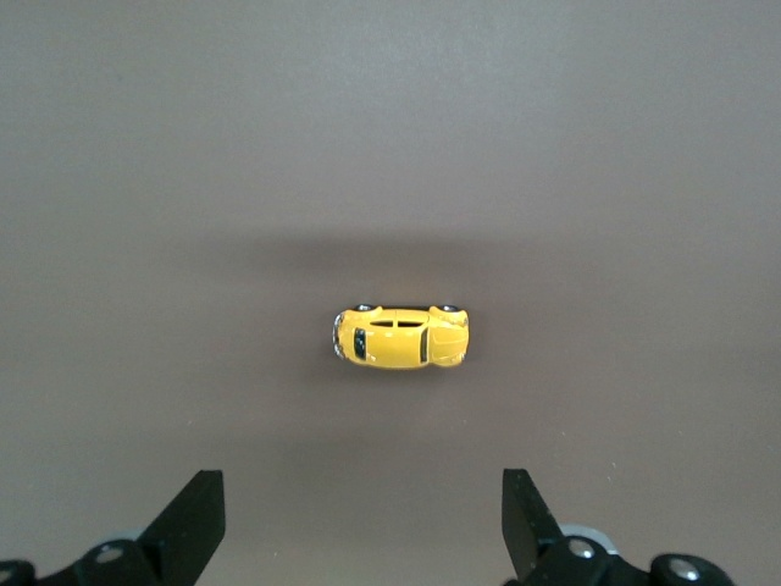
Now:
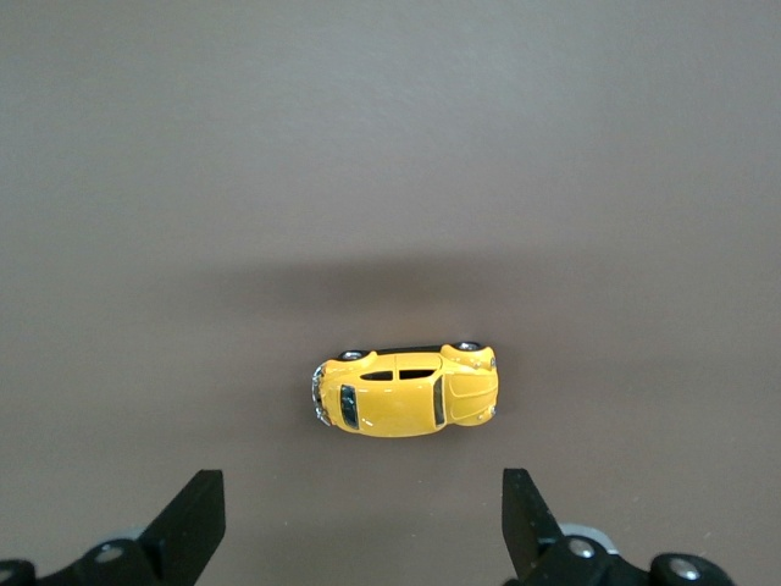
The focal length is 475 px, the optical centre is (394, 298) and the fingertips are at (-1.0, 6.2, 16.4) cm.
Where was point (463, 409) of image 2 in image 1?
[440, 353]
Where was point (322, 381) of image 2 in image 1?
[341, 325]
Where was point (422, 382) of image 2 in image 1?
[413, 331]
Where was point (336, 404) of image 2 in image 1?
[350, 342]
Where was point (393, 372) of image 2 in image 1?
[393, 322]
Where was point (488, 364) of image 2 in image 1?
[462, 322]
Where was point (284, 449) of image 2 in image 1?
[307, 373]
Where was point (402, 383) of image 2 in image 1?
[399, 330]
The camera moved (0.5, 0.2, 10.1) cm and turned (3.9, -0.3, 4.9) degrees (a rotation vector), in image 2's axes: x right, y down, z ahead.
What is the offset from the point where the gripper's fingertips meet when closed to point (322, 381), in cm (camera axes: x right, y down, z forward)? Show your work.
In image 1: (341, 325)
Lens distortion: small
With the camera's turn undone = (341, 325) rotated by (-3.9, 0.3, -4.9) degrees = (347, 362)
Parallax in x = 347 - 322 = 25 px
Pixels from centre = 347 - 394 = -47 px
Depth = (focal length * move right - pixels from centre * move ahead) / parallax = (475 * 0.5 - (-47) * 10.1) / 25 = (237.5 - (-474.7)) / 25 = 712.2 / 25 = 28.5 cm
Right of the camera = (x - centre x) * depth / focal length = (322 - 394) * 28.5 / 475 = -4.3 cm
Down from the camera = (y - centre y) * depth / focal length = (381 - 298) * 28.5 / 475 = 5.0 cm
Offset = (right, down, depth) - fingertips = (-4.3, 5.0, 28.5) - (-1.0, 6.2, 16.4) = (-3.3, -1.2, 12.1) cm
If I closed now, would that point be between the fingertips? no
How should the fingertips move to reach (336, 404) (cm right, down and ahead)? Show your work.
In image 1: (350, 342)
Lens distortion: small
With the camera's turn undone = (350, 342) rotated by (-3.9, 0.3, -4.9) degrees = (357, 378)
Parallax in y = 378 - 404 = -26 px
Pixels from centre = 378 - 298 = 80 px
Depth = (focal length * move down - pixels from centre * move ahead) / parallax = (475 * 0.2 - 80 * 10.1) / (-26) = (95 - 808) / (-26) = -713 / (-26) = 27.4 cm
Right of the camera = (x - centre x) * depth / focal length = (336 - 394) * 27.4 / 475 = -3.3 cm
Down from the camera = (y - centre y) * depth / focal length = (404 - 298) * 27.4 / 475 = 6.1 cm
Offset = (right, down, depth) - fingertips = (-3.3, 6.1, 27.4) - (-1.0, 6.2, 16.4) = (-2.3, -0.1, 11.0) cm
If I closed now, would that point be between the fingertips? no
